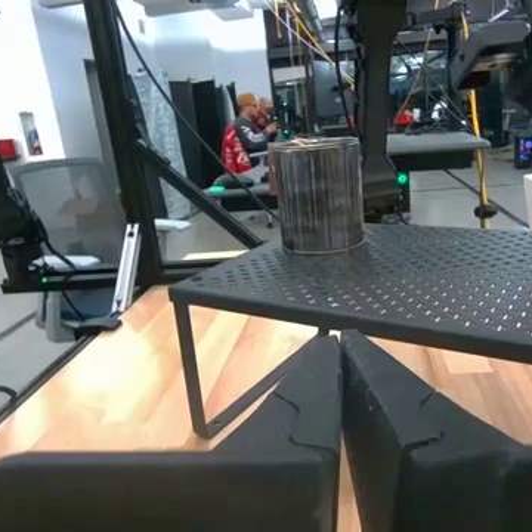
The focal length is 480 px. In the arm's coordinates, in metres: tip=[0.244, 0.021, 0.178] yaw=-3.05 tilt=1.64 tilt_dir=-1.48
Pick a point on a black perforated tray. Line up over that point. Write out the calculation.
Black perforated tray: pixel (470, 290)
Spot straight below the gripper: below the image
Offset right in the image: about 0.093 m
Offset up in the image: about 0.185 m
Image right, in the arm's axes = (cos(yaw), sin(yaw)) = (cos(-3.05), sin(-3.05)) = (-0.996, -0.091)
Image up, in the arm's axes = (-sin(yaw), cos(yaw)) = (0.091, -0.996)
Move = offset right * image right + offset up * image up = 0.093 * (-0.996, -0.091) + 0.185 * (0.091, -0.996) = (-0.076, -0.193) m
Goal = tip + move = (0.244, 0.021) + (-0.076, -0.193) = (0.168, -0.172) m
Length of the move = sqrt((-0.076)^2 + (-0.193)^2) = 0.207 m
Already lined up (within 0.02 m)? 0.207 >= 0.02, so no
